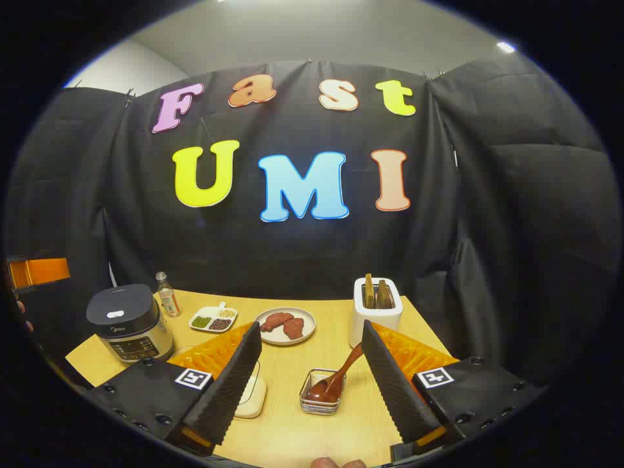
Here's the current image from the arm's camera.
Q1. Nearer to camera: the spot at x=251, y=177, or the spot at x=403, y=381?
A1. The spot at x=403, y=381 is closer to the camera.

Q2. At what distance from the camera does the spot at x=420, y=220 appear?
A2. It's roughly 864 mm from the lens.

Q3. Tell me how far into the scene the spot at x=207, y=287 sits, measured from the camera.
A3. Roughly 857 mm.

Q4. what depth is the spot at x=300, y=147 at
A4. Approximately 788 mm.

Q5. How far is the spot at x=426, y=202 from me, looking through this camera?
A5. It's roughly 851 mm from the lens.

